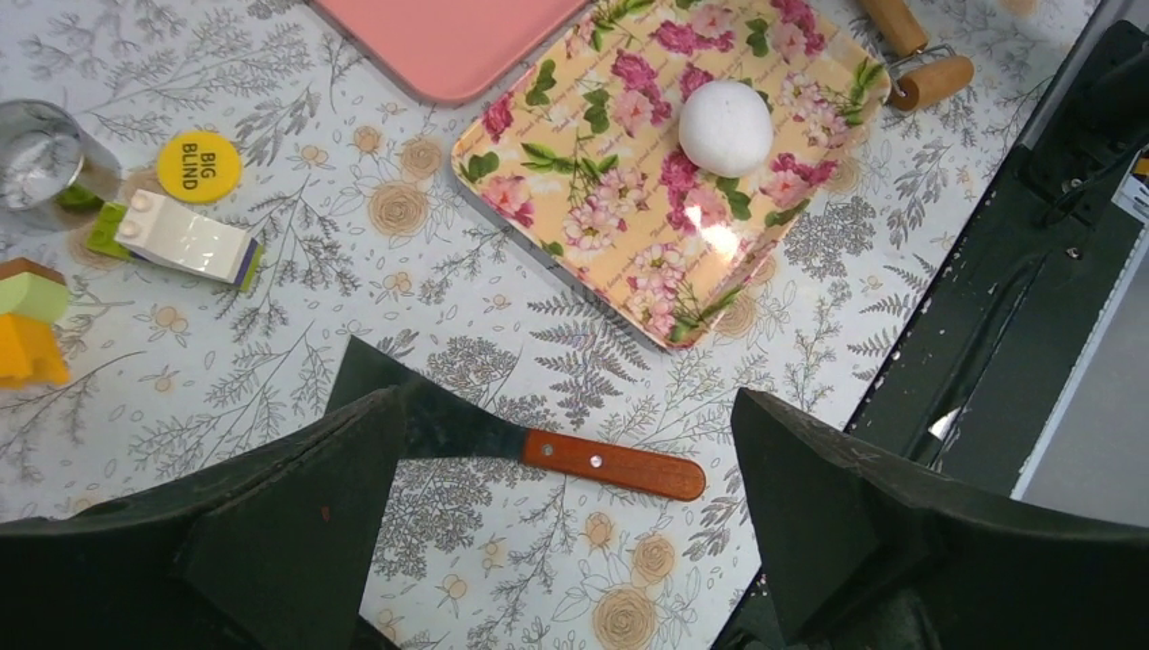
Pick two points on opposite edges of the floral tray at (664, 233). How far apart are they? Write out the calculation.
Real size ≈ 21.6 cm
Edge pixels: (566, 37), (793, 223)
Size in pixels = √((793 − 566)² + (223 − 37)²) = 293 px
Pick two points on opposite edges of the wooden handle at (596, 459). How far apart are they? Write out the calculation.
Real size ≈ 11.4 cm
Edge pixels: (526, 443), (704, 485)
Size in pixels = √((704 − 526)² + (485 − 443)²) = 183 px
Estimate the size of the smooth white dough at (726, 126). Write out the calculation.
Real size ≈ 6.6 cm
Edge pixels: (726, 80), (726, 176)
Size in pixels = 176 − 80 = 96 px
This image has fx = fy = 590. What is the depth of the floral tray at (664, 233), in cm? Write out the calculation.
Depth = focal length × real size ÷ size in pixels = 590 × 21.6 ÷ 293 = 43.5 cm
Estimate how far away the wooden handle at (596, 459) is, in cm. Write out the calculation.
Depth = focal length × real size ÷ size in pixels = 590 × 11.4 ÷ 183 = 36.8 cm
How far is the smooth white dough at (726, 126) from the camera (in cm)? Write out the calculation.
Depth = focal length × real size ÷ size in pixels = 590 × 6.6 ÷ 96 = 40.6 cm
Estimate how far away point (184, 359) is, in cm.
35.5
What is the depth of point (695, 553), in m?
0.372
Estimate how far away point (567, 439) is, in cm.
36.3
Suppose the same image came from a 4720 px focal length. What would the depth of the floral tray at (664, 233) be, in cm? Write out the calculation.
Depth = focal length × real size ÷ size in pixels = 4720 × 21.6 ÷ 293 = 348.0 cm
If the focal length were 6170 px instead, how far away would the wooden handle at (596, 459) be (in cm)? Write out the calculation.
Depth = focal length × real size ÷ size in pixels = 6170 × 11.4 ÷ 183 = 384.4 cm
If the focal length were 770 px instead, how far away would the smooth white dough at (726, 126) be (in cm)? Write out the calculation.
Depth = focal length × real size ÷ size in pixels = 770 × 6.6 ÷ 96 = 52.9 cm
